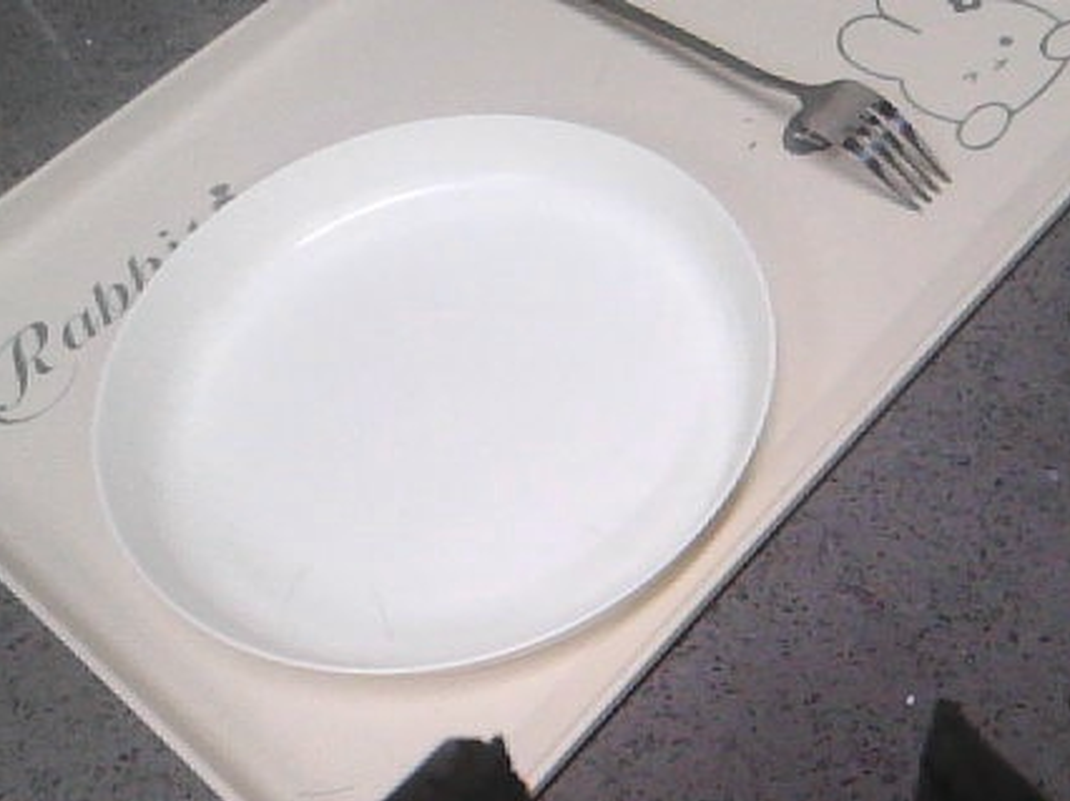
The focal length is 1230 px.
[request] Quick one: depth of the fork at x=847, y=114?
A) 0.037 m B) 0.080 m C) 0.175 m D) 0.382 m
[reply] D)
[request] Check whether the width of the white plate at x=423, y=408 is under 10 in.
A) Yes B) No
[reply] A)
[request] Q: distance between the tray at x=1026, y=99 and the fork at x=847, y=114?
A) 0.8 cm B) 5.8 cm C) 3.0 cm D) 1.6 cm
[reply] B)
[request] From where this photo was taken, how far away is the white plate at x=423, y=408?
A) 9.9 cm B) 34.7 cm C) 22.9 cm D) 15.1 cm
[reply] B)
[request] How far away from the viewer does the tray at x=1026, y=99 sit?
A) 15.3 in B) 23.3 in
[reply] A)
